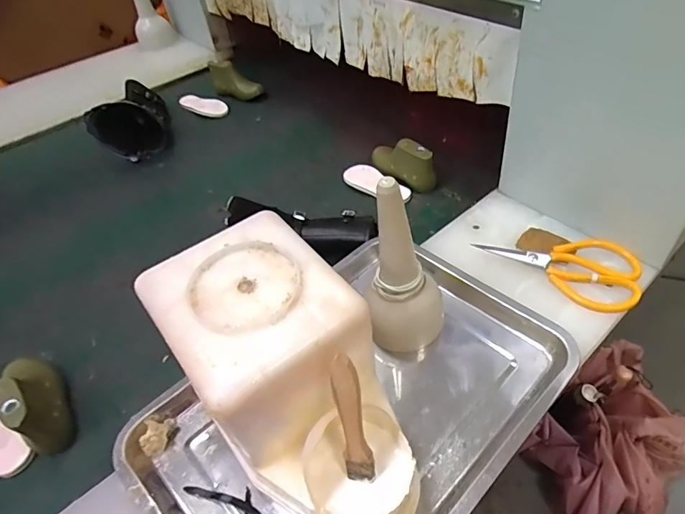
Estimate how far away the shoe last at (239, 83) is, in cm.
103.2
